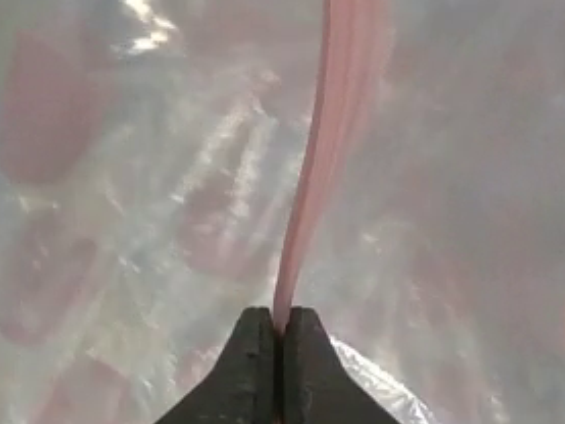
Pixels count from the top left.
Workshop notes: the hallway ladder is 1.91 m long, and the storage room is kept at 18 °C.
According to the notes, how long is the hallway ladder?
1.91 m
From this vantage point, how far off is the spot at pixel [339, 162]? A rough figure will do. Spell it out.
Twenty-three centimetres
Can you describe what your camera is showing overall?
Two dark gripper fingers come together at the bottom of the view, with a thin pink strip rising from their tips to the top. Behind it is a shiny, translucent, plastic-like sheet with faded pink patches and bright glints.
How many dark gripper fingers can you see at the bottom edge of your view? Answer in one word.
Two
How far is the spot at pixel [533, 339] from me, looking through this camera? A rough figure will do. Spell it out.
Thirty centimetres
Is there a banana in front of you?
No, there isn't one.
